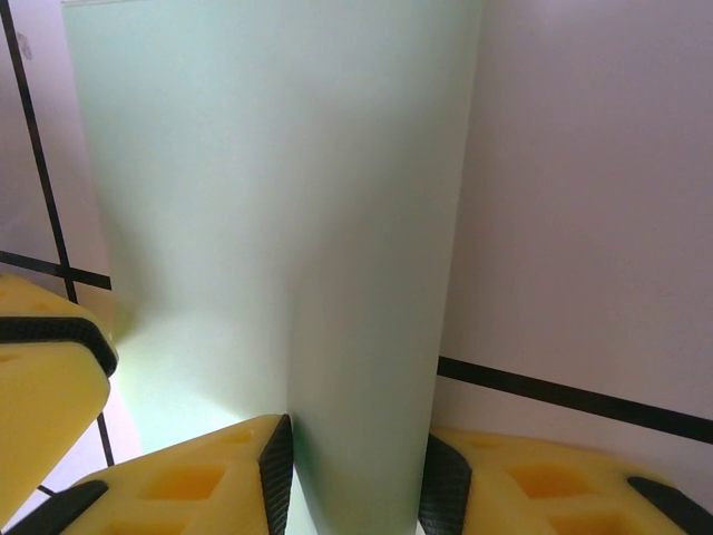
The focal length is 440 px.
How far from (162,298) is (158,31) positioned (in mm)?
51

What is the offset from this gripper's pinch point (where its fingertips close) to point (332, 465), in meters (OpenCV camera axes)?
(-0.007, 0.002, -0.010)

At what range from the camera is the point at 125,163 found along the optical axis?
3.29 inches

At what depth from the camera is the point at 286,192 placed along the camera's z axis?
2.75 inches

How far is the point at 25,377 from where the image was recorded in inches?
3.02

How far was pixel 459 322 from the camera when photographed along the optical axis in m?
0.07

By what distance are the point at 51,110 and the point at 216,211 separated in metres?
0.04

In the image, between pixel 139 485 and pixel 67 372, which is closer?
pixel 139 485

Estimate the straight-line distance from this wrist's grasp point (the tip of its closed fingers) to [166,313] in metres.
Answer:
0.05

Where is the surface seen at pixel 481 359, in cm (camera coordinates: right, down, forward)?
(1.9, 1.3, 6.7)

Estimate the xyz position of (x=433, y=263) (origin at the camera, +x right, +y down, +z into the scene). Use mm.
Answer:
(11, -1, 63)

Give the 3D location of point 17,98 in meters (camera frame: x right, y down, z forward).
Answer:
(-0.071, -0.036, 0.091)

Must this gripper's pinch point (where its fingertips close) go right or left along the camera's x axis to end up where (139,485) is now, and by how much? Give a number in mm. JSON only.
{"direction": "left", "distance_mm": 34}

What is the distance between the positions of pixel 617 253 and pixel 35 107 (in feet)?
0.36

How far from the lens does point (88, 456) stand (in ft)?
0.45

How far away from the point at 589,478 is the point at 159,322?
0.09 metres

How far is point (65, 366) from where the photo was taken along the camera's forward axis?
0.276 feet

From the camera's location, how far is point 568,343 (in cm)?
6.1

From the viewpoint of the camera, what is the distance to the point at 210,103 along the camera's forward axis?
0.234 ft

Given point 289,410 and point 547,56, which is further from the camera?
point 289,410

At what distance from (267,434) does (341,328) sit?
25 mm

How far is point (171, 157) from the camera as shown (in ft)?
0.26

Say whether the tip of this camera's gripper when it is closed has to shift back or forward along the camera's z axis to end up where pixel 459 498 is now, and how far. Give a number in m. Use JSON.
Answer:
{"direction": "back", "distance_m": 0.020}

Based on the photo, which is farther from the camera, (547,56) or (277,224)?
(277,224)
